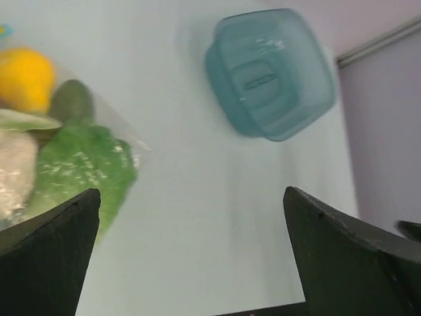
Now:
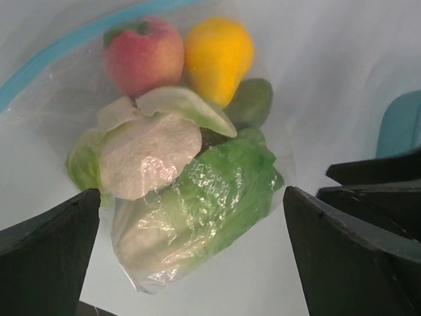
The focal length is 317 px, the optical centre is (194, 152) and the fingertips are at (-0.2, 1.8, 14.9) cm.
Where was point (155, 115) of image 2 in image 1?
out of view
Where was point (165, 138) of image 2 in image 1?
out of view
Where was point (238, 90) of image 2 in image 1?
[54, 96]
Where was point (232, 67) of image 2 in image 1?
[34, 80]
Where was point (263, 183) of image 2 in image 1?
[109, 151]
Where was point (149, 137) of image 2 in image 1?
out of view
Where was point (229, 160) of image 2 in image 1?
[65, 145]
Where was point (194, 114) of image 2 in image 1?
[13, 124]
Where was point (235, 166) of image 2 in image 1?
[74, 148]
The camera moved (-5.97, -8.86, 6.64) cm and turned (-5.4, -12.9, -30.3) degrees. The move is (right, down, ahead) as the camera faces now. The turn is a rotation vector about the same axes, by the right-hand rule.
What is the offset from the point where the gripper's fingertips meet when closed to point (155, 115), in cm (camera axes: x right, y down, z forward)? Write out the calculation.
Match in image 1: out of view, so can't triangulate
Depth by eye ≈ 23.9 cm
Right of the camera = (x - centre x) · depth / focal length = (155 - 194) · 23.9 / 317 = -2.9 cm
Down from the camera = (y - centre y) · depth / focal length = (115 - 152) · 23.9 / 317 = -2.8 cm
From the fingertips = (right, down, depth) - fingertips = (-2.9, -2.8, 23.9) - (-0.2, 1.8, 14.9) = (-2.7, -4.6, 9.0) cm
Would closing now pinch that exact spot? no
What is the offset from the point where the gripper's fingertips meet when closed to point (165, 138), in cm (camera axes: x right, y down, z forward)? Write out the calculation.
Match in image 1: out of view, so can't triangulate
Depth by eye ≈ 23.9 cm
Right of the camera = (x - centre x) · depth / focal length = (165 - 194) · 23.9 / 317 = -2.2 cm
Down from the camera = (y - centre y) · depth / focal length = (138 - 152) · 23.9 / 317 = -1.1 cm
From the fingertips = (right, down, depth) - fingertips = (-2.2, -1.1, 23.9) - (-0.2, 1.8, 14.9) = (-2.0, -2.9, 9.0) cm
Would closing now pinch that exact spot? no
